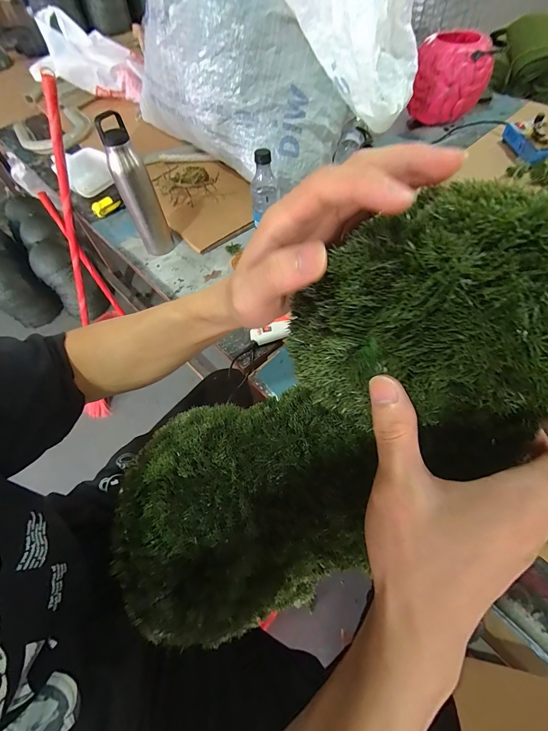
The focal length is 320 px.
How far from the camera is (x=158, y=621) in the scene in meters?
0.28

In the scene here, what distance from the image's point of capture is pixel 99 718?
1.075ft

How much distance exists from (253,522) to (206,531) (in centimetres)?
4.3

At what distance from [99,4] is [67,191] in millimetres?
1769

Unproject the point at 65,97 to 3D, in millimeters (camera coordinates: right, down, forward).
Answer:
(-798, -1025, 1239)

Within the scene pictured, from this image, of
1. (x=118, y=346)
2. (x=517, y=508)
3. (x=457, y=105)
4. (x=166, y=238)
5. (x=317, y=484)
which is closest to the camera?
(x=517, y=508)

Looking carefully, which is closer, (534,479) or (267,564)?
(534,479)

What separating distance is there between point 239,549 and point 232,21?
2.760ft

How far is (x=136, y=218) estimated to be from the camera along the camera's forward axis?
0.63 m

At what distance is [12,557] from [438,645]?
31.8cm

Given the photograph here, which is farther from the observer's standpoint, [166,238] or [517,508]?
[166,238]

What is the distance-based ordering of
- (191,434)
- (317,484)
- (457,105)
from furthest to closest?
(457,105) > (191,434) > (317,484)

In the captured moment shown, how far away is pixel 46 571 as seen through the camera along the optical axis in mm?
298

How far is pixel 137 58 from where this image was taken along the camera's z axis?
3.823 feet

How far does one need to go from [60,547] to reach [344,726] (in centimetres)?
29.7

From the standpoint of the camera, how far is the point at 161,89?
28.91 inches

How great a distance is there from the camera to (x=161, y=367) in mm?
319

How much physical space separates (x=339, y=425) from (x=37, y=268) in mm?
1747

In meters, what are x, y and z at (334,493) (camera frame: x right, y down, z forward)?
(0.050, 0.105, 0.265)

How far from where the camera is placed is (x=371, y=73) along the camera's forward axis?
1.775ft

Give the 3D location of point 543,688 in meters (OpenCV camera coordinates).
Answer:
(0.608, 0.730, 0.729)

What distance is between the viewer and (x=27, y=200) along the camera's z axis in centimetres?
169.0
